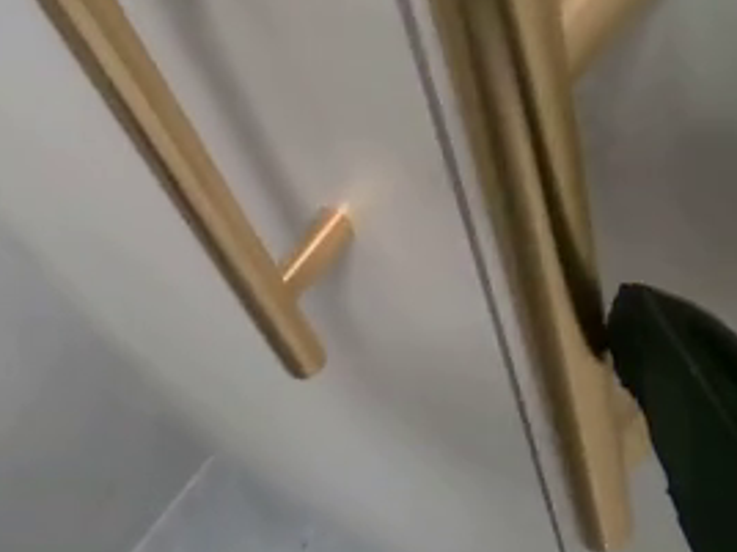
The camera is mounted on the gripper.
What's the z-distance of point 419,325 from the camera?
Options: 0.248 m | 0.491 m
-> 0.248 m
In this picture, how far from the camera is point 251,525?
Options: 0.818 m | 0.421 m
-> 0.818 m
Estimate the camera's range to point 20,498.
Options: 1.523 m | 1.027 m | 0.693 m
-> 0.693 m
